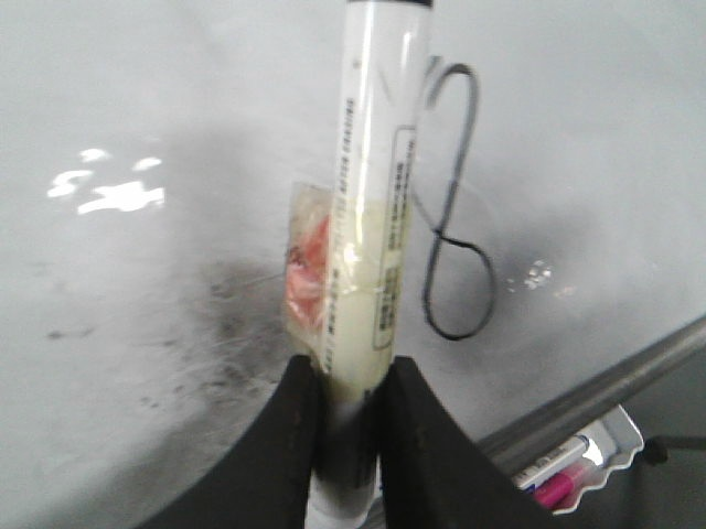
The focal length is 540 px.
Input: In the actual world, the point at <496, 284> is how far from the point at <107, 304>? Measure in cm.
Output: Estimated: 14.6 centimetres.
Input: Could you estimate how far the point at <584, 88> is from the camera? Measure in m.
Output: About 0.240 metres from the camera.
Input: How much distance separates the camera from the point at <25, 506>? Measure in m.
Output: The camera is 0.121 metres from the point at <25, 506>.
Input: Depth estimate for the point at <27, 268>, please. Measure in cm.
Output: The point at <27, 268> sits about 11.5 centimetres away.
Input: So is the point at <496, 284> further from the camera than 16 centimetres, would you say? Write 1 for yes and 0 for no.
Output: 1
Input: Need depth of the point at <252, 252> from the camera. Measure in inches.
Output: The point at <252, 252> sits about 5.8 inches away.
